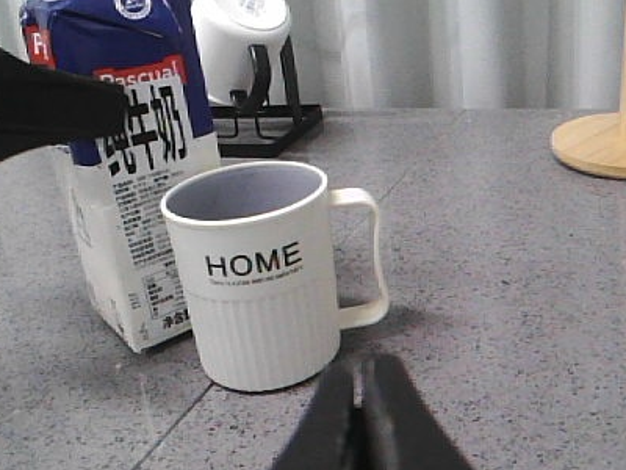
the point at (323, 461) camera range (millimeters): 85
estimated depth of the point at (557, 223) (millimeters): 529
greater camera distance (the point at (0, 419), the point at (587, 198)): point at (587, 198)
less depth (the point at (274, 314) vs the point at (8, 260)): point at (274, 314)
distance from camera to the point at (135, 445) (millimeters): 374
